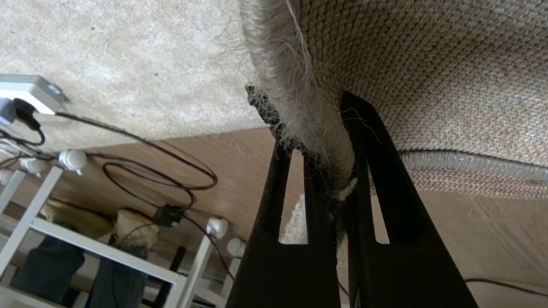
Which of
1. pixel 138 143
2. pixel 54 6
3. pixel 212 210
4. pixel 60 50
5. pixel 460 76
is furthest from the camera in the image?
pixel 212 210

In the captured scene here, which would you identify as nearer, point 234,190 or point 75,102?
point 75,102

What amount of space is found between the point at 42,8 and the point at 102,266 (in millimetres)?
1036

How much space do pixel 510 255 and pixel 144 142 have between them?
0.627 meters

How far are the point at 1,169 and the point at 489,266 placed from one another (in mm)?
1239

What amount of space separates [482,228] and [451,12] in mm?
616

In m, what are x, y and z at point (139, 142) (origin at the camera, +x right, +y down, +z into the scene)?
(-0.225, -0.020, 0.759)

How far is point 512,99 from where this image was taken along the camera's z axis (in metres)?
0.156

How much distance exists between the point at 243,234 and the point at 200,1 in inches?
33.58

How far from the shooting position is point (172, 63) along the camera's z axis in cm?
49.6

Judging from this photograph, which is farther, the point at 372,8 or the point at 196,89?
the point at 196,89

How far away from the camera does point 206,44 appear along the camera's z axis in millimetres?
445

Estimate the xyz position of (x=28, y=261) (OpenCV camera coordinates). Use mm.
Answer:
(-742, 326, 1389)

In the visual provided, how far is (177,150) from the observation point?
0.752 metres

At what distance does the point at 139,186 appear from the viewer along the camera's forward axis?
103.8 cm

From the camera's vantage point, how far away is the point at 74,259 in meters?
1.460

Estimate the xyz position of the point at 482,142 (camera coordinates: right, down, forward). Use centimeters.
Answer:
(8.5, -0.5, 17.9)

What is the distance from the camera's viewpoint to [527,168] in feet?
0.630

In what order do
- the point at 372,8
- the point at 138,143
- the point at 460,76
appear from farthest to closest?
the point at 138,143 > the point at 460,76 > the point at 372,8

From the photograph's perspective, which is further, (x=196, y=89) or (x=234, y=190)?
(x=234, y=190)

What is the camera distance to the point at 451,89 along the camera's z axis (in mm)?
153

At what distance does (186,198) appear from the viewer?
3.316ft

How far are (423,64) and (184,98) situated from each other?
0.453 metres
